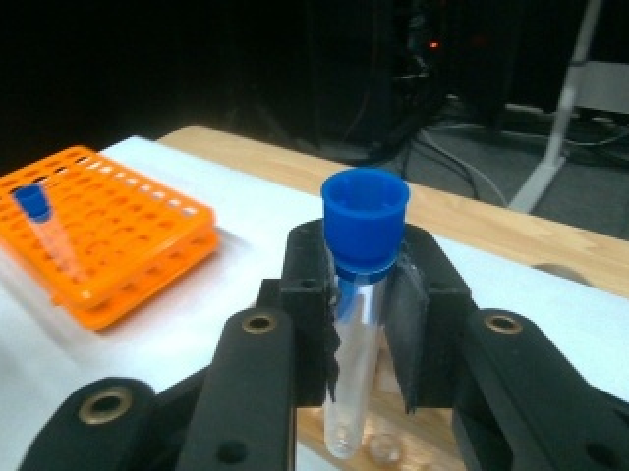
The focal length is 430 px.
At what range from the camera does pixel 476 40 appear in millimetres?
1660

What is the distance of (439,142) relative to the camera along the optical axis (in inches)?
73.62

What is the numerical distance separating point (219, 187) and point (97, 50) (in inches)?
38.07

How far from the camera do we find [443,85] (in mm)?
1992

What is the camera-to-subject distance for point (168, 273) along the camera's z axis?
33.4 centimetres

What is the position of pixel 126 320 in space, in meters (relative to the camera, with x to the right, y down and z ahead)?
(-0.143, 0.065, 0.325)

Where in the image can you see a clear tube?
(358, 322)

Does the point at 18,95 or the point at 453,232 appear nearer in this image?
the point at 453,232

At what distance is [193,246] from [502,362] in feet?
1.06

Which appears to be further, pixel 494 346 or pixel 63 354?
pixel 63 354

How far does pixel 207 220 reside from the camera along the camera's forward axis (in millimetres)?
342

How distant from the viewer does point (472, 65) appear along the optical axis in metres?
1.73

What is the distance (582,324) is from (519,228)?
134 millimetres

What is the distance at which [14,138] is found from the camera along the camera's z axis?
1027 mm

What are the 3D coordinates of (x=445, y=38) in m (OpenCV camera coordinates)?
(0.585, -0.885, 1.903)

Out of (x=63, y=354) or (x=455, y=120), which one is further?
(x=455, y=120)

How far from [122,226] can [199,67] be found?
1327mm

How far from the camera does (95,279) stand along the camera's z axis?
0.29 metres
